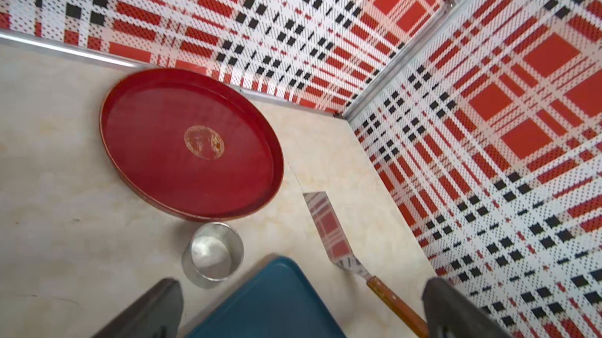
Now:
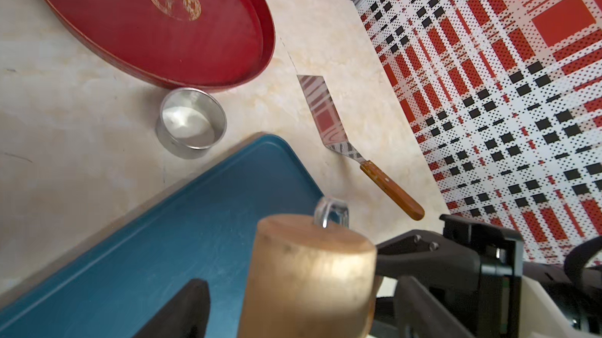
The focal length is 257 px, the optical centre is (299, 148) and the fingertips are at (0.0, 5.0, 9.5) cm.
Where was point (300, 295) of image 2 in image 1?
out of view
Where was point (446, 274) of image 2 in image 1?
out of view
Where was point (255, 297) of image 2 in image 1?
out of view
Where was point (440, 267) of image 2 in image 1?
out of view
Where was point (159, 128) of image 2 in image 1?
[185, 260]
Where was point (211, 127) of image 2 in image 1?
[229, 255]
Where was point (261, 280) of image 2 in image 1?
out of view
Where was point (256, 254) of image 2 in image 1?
out of view
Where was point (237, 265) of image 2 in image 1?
out of view
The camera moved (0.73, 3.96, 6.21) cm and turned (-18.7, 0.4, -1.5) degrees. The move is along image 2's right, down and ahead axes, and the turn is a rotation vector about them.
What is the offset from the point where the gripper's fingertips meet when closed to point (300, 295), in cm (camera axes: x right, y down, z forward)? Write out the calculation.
Match in image 1: out of view, so can't triangulate
Depth ≈ 7.7 cm
Right of the camera ≈ 0.0 cm
Down from the camera ≈ 4.1 cm
From the fingertips = (right, down, depth) - fingertips = (0.0, 4.1, 7.7) - (0.0, 5.0, 9.5) = (0.0, -0.9, -1.8) cm
Between the fingers? maybe
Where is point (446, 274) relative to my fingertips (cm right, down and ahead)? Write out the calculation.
Match in image 1: out of view, so can't triangulate
Depth ≈ 15.5 cm
Right of the camera ≈ 8.9 cm
Down from the camera ≈ 7.1 cm
From the fingertips = (right, down, depth) - fingertips = (8.9, 7.1, 15.5) - (0.0, 5.0, 9.5) = (8.9, 2.1, 6.0) cm
Between the fingers? no
